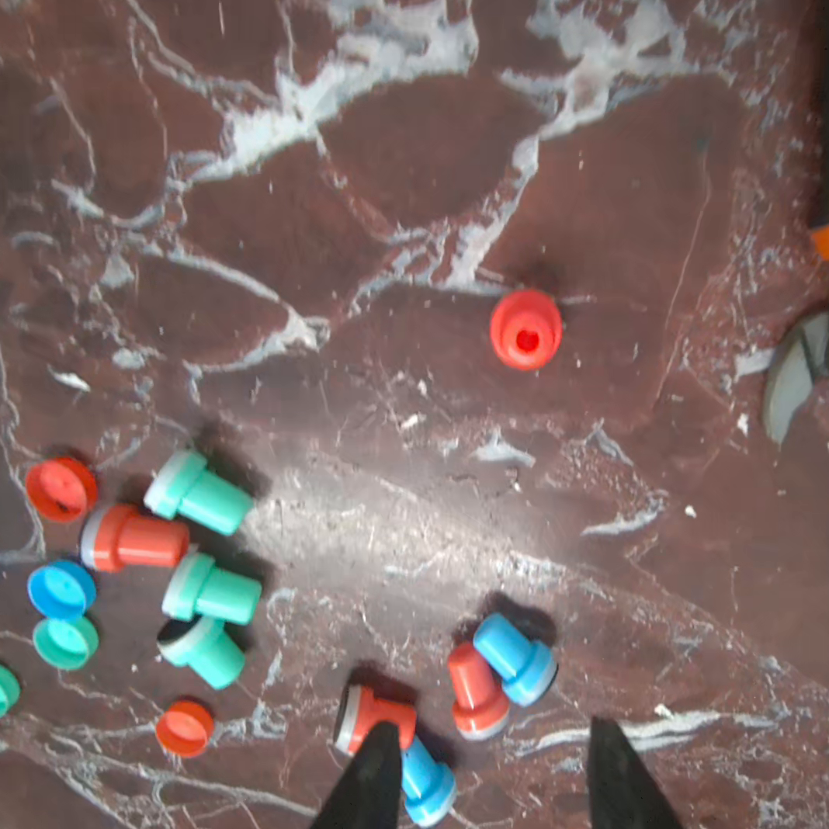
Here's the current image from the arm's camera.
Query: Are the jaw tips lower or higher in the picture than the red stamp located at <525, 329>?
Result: lower
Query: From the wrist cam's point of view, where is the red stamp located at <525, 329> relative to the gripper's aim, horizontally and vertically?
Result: 0.4 inches right / 1.7 inches up
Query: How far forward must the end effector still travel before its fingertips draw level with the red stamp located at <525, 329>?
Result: 4.3 inches
